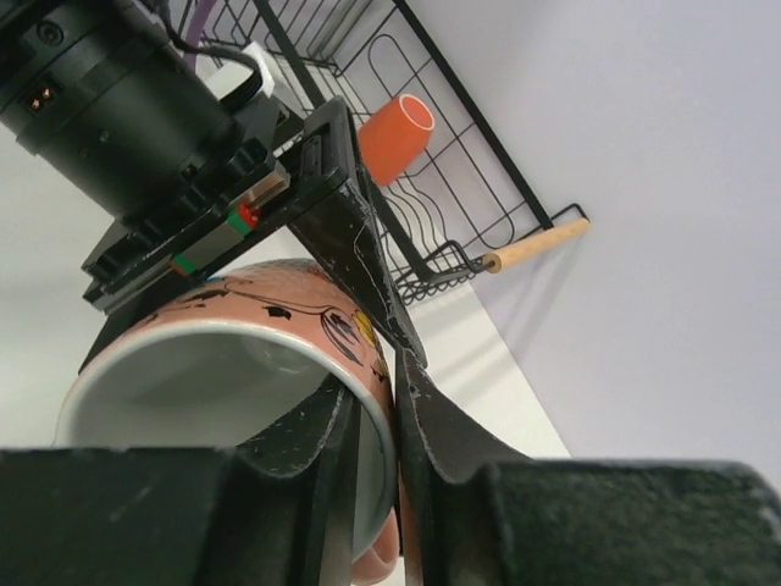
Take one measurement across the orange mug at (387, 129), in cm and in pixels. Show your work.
Real size ~ 7.5 cm
Opposite edges: (374, 113), (413, 159)
Size in the image = sqrt((413 - 374)**2 + (159 - 113)**2) = 60 px
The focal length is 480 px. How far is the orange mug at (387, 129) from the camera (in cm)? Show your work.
Depth = focal length * real size / size in the image = 480 * 7.5 / 60 = 60.0 cm
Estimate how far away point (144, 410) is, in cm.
14.1
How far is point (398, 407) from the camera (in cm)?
11.9
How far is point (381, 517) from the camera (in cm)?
12.0
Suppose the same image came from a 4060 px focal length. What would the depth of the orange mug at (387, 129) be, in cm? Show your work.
Depth = focal length * real size / size in the image = 4060 * 7.5 / 60 = 507.5 cm
